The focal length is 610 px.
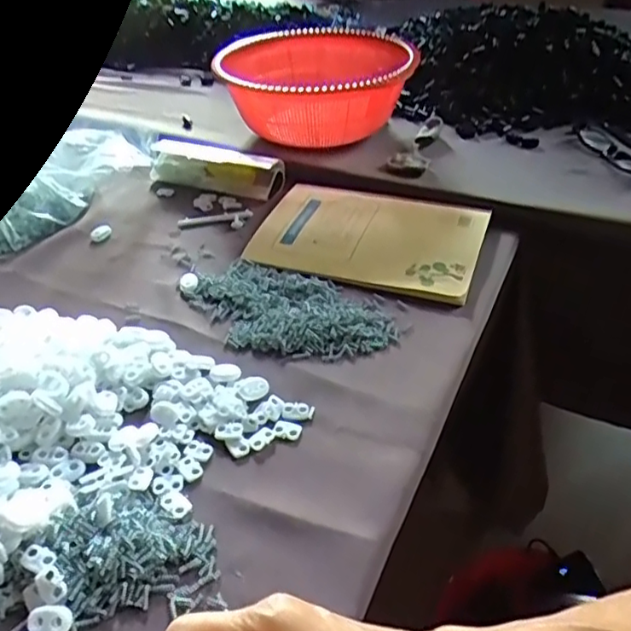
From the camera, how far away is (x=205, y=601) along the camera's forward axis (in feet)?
1.055

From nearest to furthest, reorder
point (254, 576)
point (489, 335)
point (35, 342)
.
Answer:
point (254, 576), point (35, 342), point (489, 335)

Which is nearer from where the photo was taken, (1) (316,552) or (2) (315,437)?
(1) (316,552)

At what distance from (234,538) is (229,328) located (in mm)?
189

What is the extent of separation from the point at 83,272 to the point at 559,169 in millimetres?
495

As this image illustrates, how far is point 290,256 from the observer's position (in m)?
0.576

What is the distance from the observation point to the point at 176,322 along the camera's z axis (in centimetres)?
51.1

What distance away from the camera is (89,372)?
17.36 inches

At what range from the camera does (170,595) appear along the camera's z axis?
1.066ft

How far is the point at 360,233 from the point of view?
59.3cm

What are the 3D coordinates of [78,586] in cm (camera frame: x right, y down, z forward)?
(-12.6, 14.3, 32.5)

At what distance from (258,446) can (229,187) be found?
1.250ft

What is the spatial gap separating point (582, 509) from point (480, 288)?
486 mm

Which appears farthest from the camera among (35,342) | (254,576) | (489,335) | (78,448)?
(489,335)

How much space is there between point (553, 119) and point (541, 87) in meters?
0.066

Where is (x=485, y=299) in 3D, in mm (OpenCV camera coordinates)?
(141, -13, 510)

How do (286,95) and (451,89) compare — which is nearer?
(286,95)

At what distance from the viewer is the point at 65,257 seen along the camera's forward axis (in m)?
0.600

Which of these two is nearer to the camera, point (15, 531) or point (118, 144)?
point (15, 531)

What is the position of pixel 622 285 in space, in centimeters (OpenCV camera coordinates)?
(30.2, -3.0, 60.4)

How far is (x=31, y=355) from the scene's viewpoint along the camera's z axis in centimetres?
44.1

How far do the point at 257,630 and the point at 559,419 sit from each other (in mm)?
657

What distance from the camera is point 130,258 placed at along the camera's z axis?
1.955ft
